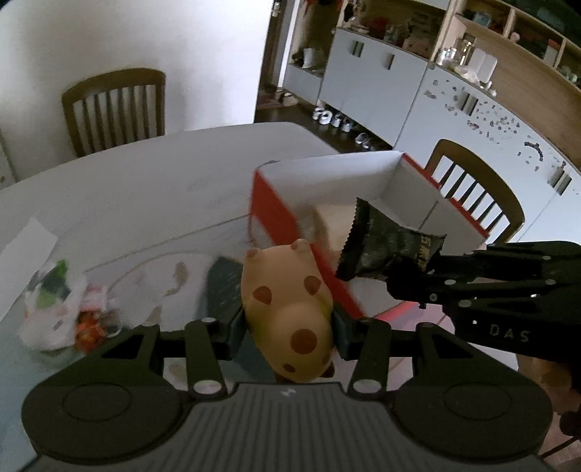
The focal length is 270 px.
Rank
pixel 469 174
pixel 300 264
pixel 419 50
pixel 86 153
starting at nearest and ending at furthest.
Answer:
1. pixel 300 264
2. pixel 469 174
3. pixel 86 153
4. pixel 419 50

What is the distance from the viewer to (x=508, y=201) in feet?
2.255

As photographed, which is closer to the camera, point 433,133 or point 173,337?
point 173,337

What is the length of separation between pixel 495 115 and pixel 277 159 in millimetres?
1648

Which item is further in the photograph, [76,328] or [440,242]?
[76,328]

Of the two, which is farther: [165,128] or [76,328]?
[165,128]

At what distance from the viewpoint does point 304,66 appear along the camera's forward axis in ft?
8.047

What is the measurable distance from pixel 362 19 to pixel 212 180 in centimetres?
261.8

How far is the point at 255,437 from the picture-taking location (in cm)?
4.4

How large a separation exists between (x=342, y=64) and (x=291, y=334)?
8.436 ft

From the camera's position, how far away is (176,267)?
0.322m

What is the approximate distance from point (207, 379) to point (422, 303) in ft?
0.466

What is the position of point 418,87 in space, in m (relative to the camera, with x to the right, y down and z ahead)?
(0.953, -1.139, 1.591)

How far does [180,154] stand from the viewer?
0.478m

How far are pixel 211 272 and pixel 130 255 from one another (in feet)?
0.379

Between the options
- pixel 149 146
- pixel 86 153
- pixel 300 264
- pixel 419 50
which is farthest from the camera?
pixel 419 50

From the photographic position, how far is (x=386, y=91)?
1.824m

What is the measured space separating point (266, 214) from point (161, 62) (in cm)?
104.6

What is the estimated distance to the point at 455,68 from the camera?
4.362ft

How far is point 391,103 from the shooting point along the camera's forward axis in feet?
6.049

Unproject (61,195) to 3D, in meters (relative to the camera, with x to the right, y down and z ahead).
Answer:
(-0.401, -0.084, 0.352)

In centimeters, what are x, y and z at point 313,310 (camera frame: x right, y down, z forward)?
(1.2, 3.2, 12.5)

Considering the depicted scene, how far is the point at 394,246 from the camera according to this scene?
16.5 centimetres
